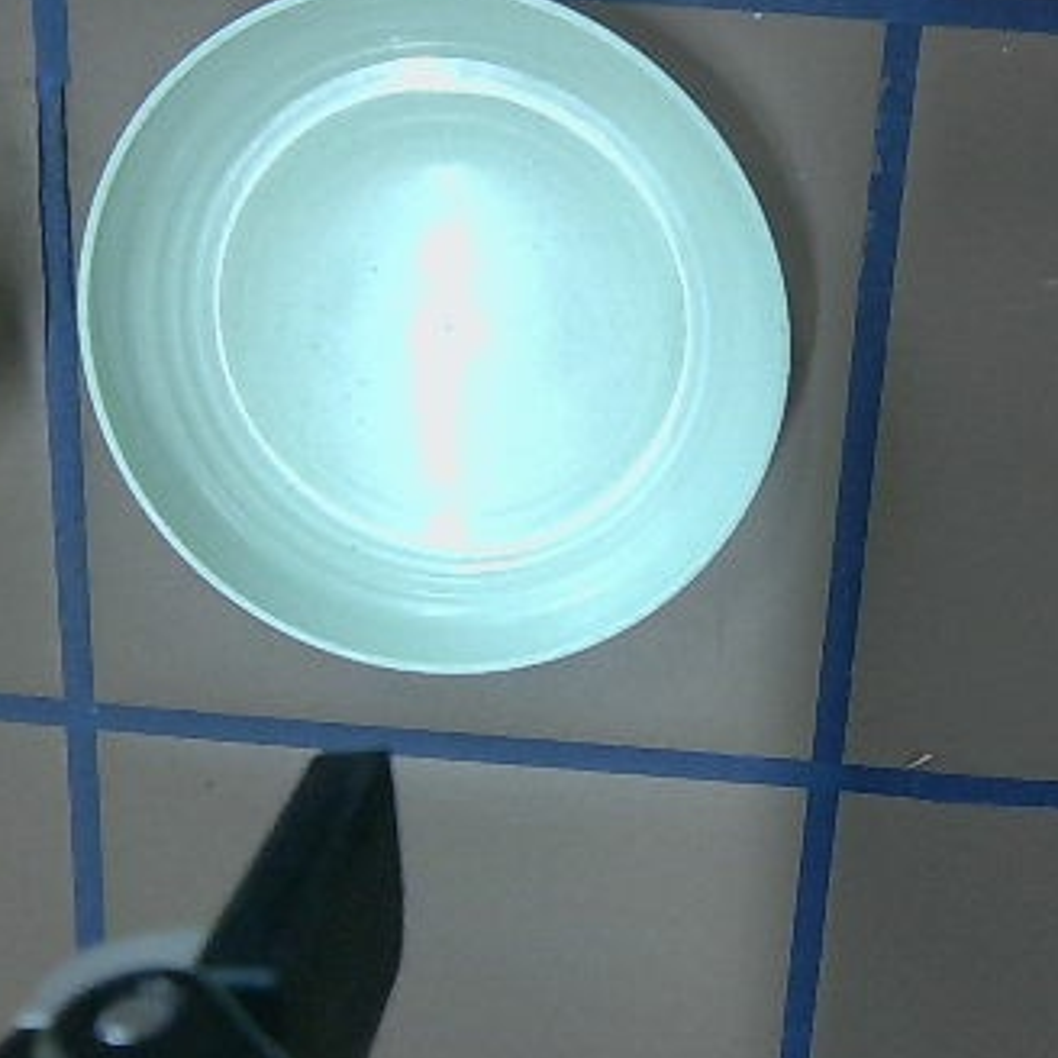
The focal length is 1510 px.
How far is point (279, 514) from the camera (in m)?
0.44
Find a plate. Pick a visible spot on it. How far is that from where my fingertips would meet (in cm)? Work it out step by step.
Where the fingertips would meet: at (847, 774), depth ≈ 15.9 cm
Plate: at (437, 330), depth ≈ 42.9 cm
Forward = object depth - fingertip depth = 42.9 - 15.9 = 27.0 cm
Right of the fingertips ≈ -9.7 cm
Down from the fingertips ≈ -6.1 cm
Total distance = √(forward² + right² + down²) = √(27.0² + (-9.7)² + (-6.1)²) = 29.3 cm
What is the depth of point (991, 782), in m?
0.47
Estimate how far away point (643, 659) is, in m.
0.46
